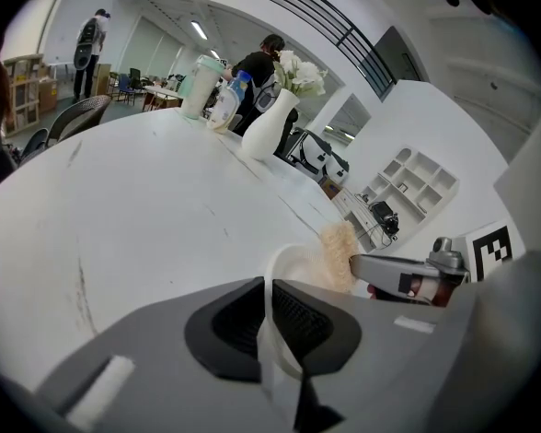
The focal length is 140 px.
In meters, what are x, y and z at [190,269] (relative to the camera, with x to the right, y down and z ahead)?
(-0.063, 0.043, 0.099)

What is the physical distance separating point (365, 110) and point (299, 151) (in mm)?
2178

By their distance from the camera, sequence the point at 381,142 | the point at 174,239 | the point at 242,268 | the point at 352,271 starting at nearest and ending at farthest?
the point at 174,239, the point at 242,268, the point at 352,271, the point at 381,142

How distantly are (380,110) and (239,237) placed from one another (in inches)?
158.31

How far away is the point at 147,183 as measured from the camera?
12.1 centimetres

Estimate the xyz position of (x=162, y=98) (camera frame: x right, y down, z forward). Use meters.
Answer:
(-1.626, -1.783, 1.342)

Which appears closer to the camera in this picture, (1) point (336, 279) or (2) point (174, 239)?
(2) point (174, 239)

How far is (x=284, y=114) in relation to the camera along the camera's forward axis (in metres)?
0.321

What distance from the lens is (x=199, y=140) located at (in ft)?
0.876

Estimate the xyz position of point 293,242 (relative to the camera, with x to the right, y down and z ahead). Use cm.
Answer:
(3.4, 4.0, 20.7)

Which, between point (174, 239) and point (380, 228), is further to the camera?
point (380, 228)

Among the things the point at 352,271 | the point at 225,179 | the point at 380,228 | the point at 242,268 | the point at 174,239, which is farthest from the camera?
the point at 380,228

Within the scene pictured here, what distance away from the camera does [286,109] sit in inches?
12.20

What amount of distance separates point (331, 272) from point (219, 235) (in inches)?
5.51

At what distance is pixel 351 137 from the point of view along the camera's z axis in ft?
14.856

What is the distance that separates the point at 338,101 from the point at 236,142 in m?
3.121

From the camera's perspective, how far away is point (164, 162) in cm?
15.7

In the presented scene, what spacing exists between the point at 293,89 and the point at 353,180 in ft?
8.884

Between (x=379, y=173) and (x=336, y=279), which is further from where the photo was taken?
(x=379, y=173)

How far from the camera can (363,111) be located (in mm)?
2411

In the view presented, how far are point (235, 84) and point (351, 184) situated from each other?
2763 millimetres

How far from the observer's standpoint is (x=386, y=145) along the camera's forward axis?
197.2cm

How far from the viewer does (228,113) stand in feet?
1.115
